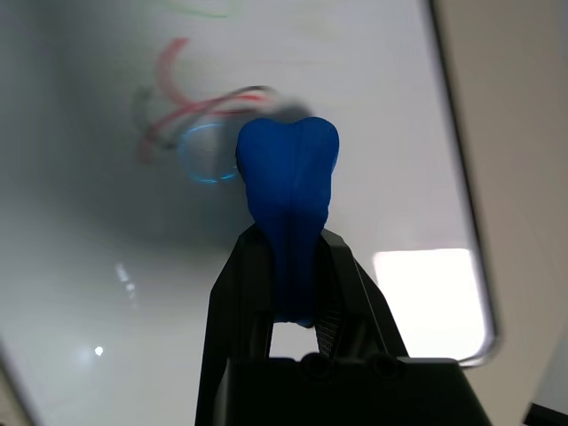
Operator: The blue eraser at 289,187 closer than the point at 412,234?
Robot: yes
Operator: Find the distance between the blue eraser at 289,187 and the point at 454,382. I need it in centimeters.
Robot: 7.6 centimeters
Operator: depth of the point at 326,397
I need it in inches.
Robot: 2.4 inches
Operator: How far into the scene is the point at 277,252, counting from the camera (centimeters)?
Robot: 11.9 centimeters
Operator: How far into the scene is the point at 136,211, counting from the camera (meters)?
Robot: 0.161 meters
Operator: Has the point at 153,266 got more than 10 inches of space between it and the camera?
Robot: no
